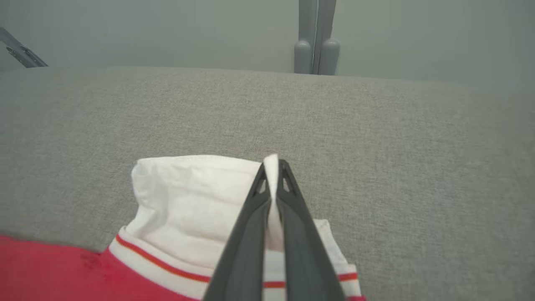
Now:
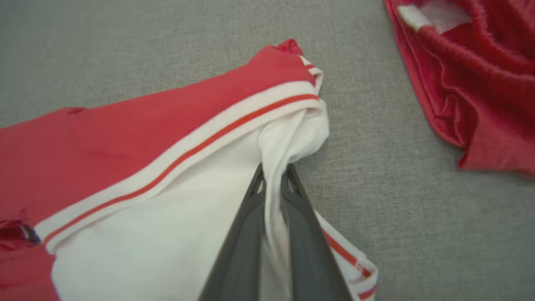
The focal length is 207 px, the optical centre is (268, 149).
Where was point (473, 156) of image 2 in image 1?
out of view
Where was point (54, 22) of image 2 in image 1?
[122, 165]
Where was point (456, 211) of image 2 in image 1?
out of view
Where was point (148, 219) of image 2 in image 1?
out of view
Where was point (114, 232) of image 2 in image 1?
out of view
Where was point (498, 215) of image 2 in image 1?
out of view
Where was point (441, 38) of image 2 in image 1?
out of view
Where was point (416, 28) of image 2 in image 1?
out of view
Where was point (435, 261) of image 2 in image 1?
out of view
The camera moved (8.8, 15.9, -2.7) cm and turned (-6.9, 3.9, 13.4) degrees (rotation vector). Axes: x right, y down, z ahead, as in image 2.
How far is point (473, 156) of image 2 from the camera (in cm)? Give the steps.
Same point in image 1: out of view, so can't triangulate
Estimated depth ≈ 9.9 cm
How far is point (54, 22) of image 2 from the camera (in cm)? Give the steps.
Same point in image 1: (122, 165)
Lens distortion: too large to triangulate
Estimated depth ≈ 20.3 cm
